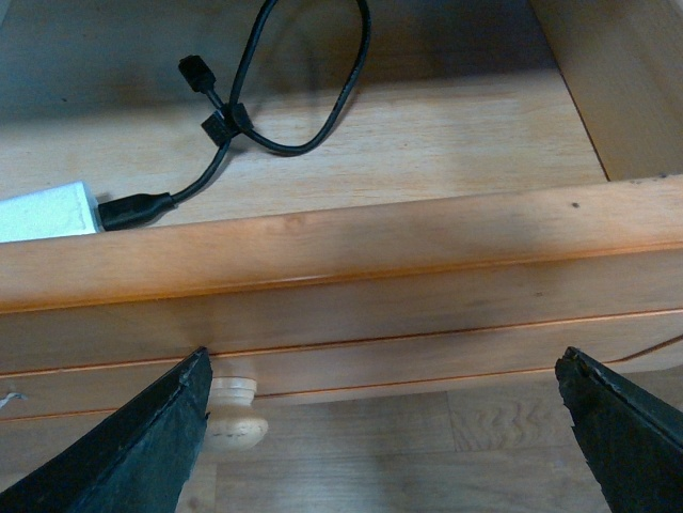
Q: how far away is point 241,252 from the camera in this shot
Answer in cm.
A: I'd estimate 7.5 cm.
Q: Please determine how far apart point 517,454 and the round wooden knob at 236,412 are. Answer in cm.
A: Around 38.1 cm, point to point.
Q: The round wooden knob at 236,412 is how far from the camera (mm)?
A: It's about 122 mm away.
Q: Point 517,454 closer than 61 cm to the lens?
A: Yes
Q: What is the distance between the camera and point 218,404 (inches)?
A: I'd estimate 4.5 in.
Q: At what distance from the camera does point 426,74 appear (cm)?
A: Its depth is about 24.3 cm.
